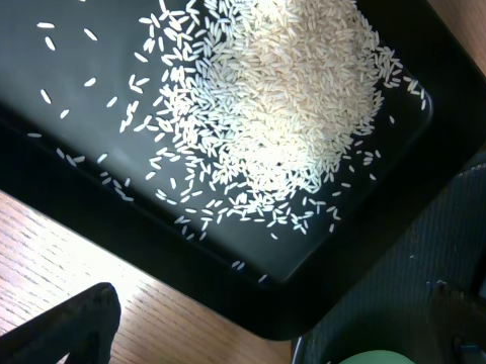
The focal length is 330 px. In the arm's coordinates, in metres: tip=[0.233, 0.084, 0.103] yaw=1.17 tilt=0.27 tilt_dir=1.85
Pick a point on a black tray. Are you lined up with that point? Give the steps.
Black tray: pixel (3, 65)
Where the gripper would land: (235, 186)
Error right in the image: about -0.112 m
Error up in the image: about 0.069 m
Image right, in the arm's axes = (cos(yaw), sin(yaw)) = (cos(1.17), sin(1.17)) = (0.390, 0.921)
Image up, in the arm's axes = (-sin(yaw), cos(yaw)) = (-0.921, 0.390)
Move = error right * image right + error up * image up = -0.112 * (0.390, 0.921) + 0.069 * (-0.921, 0.390) = (-0.107, -0.076) m
Target = tip + move = (0.233, 0.084) + (-0.107, -0.076) = (0.126, 0.008) m
Length of the move = sqrt((-0.107)^2 + (-0.076)^2) = 0.131 m
Lined up (within 0.02 m)? 0.131 >= 0.02, so no
